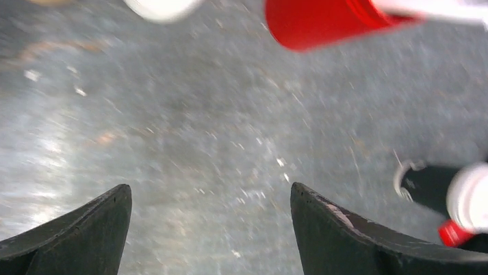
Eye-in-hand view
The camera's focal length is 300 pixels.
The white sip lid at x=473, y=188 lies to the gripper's right.
